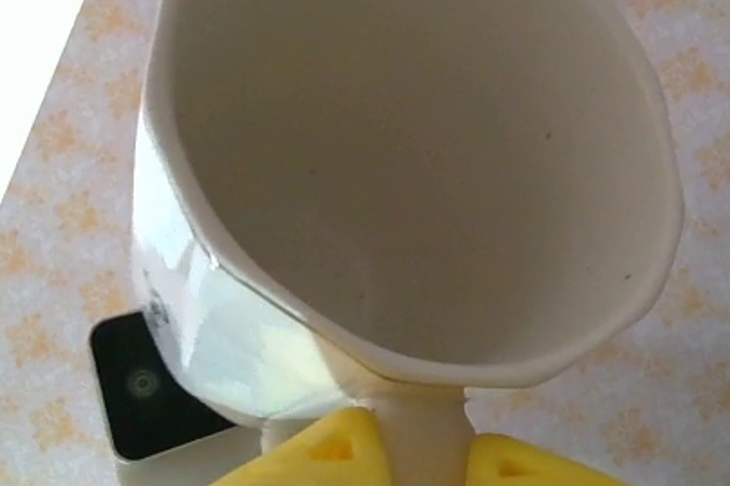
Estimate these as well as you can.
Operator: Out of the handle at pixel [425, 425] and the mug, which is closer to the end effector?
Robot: The handle is the closer one.
